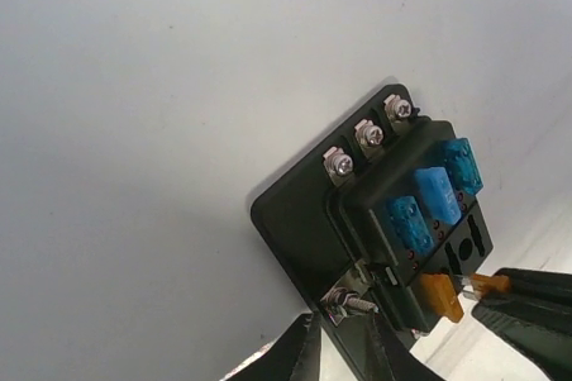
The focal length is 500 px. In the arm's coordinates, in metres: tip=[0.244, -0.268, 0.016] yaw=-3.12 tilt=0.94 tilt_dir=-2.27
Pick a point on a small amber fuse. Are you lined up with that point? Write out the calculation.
Small amber fuse: at (438, 287)
Where the gripper would land, going straight down: (320, 318)
Error right in the image ≈ 0.027 m
Error up in the image ≈ 0.009 m
Image right, in the arm's axes = (cos(yaw), sin(yaw)) = (cos(-3.12), sin(-3.12)) = (-1.000, -0.022)
Image up, in the arm's axes = (-sin(yaw), cos(yaw)) = (0.022, -1.000)
Move = error right × image right + error up × image up = 0.027 × (-1.000, -0.022) + 0.009 × (0.022, -1.000) = (-0.027, -0.010) m
New position = tip + move = (0.244, -0.268) + (-0.027, -0.010) = (0.217, -0.278) m
Distance to move = √((-0.027)² + (-0.010)²) = 0.029 m
Lined up (within 0.02 m)? 0.029 ≥ 0.02, so no
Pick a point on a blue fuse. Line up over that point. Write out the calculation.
Blue fuse: at (433, 181)
Where the gripper would land, going straight down: (320, 318)
Error right in the image ≈ 0.021 m
Error up in the image ≈ 0.042 m
Image right, in the arm's axes = (cos(yaw), sin(yaw)) = (cos(-3.12), sin(-3.12)) = (-1.000, -0.022)
Image up, in the arm's axes = (-sin(yaw), cos(yaw)) = (0.022, -1.000)
Move = error right × image right + error up × image up = 0.021 × (-1.000, -0.022) + 0.042 × (0.022, -1.000) = (-0.020, -0.042) m
New position = tip + move = (0.244, -0.268) + (-0.020, -0.042) = (0.224, -0.310) m
Distance to move = √((-0.020)² + (-0.042)²) = 0.047 m
Lined up before moving (within 0.02 m)? 0.047 ≥ 0.02, so no
